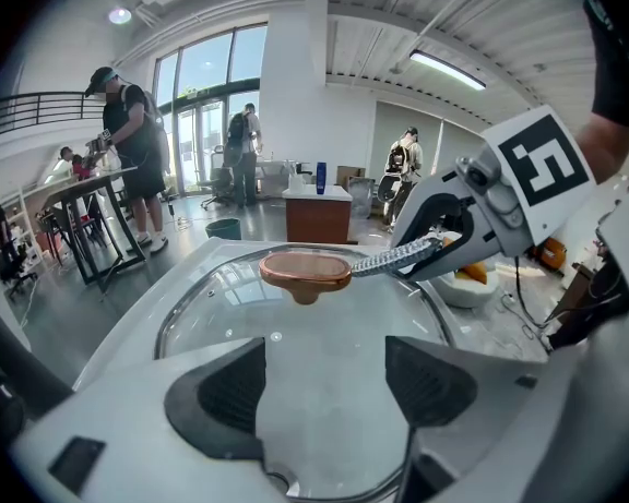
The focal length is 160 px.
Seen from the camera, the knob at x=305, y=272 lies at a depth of 10.6 centimeters.
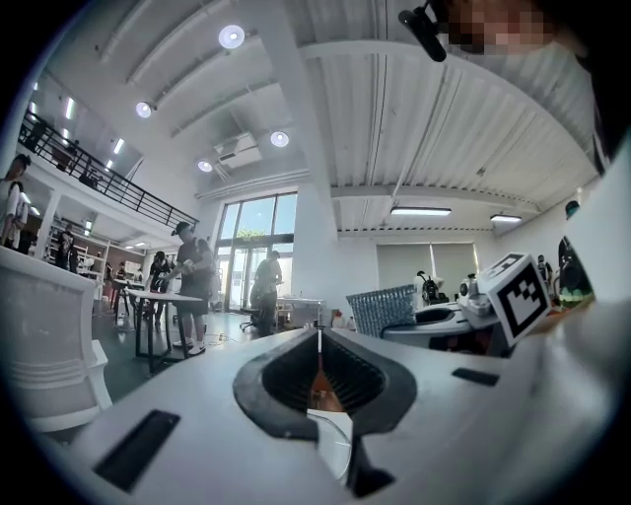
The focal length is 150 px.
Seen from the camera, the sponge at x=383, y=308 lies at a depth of 17.3 centimeters.
